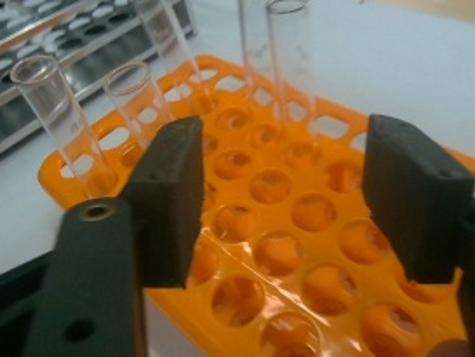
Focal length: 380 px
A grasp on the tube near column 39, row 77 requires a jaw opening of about 14 millimeters.
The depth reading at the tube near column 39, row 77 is 125 millimeters.
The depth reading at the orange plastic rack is 129 millimeters.
